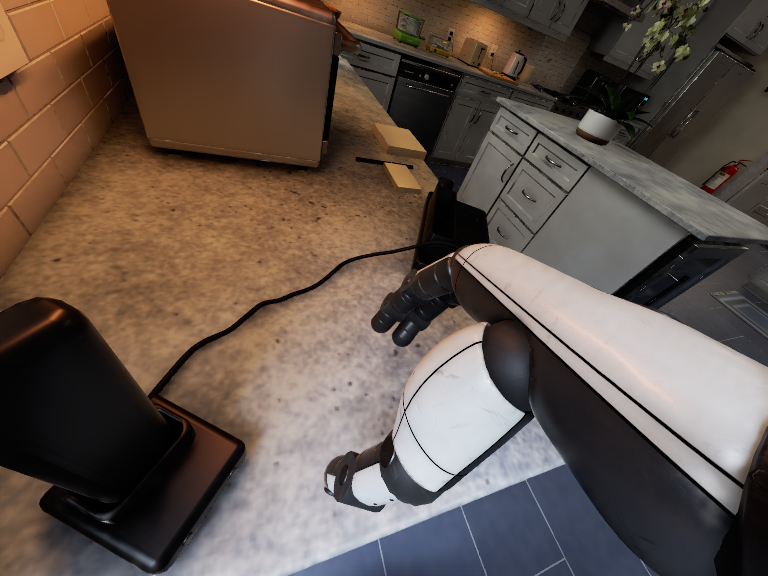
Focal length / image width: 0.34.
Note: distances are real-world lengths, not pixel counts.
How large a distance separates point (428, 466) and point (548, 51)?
4602 mm

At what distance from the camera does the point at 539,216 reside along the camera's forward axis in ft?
5.862

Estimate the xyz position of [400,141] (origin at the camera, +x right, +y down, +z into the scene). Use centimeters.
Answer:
(4.5, -39.9, 78.1)

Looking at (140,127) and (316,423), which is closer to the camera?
(316,423)

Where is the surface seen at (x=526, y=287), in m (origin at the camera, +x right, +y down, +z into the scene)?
(0.052, 0.000, 0.104)

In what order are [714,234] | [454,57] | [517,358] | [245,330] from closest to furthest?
[517,358] < [245,330] < [714,234] < [454,57]

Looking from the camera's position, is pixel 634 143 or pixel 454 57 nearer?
pixel 454 57

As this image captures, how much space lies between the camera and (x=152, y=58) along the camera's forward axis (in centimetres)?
38.5

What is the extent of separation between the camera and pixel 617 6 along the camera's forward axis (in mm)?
2695

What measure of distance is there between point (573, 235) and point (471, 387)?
184.1cm

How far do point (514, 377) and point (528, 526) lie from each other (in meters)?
1.409

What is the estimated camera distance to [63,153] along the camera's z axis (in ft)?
1.221

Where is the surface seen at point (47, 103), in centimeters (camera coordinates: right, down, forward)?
(-40.9, -22.4, 34.9)

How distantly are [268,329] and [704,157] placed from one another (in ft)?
20.370

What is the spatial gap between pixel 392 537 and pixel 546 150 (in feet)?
6.766

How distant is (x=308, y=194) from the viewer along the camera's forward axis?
52.3 cm

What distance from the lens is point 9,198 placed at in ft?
0.950

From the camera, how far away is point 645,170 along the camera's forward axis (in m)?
1.628

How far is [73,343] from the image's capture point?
0.332 ft

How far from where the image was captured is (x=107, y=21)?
49.6cm

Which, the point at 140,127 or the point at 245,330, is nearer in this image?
the point at 245,330

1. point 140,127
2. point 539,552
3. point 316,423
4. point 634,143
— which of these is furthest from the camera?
point 634,143

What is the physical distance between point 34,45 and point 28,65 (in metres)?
0.032
